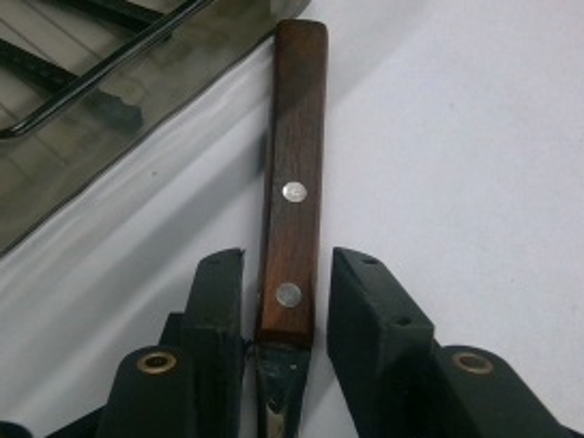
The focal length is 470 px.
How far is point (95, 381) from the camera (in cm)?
10.9
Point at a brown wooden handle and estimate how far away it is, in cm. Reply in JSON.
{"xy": [299, 54], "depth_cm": 13.5}
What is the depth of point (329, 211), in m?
0.13
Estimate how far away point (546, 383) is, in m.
0.11
